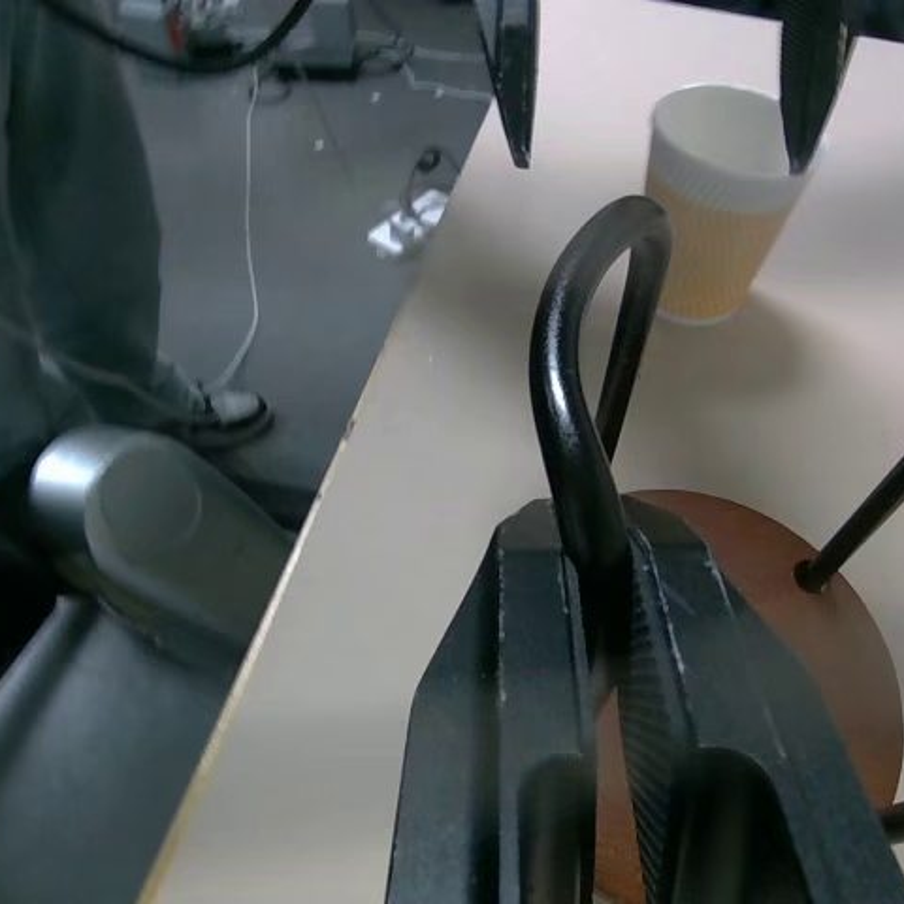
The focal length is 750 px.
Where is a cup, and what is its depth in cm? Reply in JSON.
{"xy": [727, 189], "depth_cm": 29.1}
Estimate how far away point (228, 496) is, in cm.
45.2
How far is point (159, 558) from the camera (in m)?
0.410
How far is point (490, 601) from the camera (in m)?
0.071
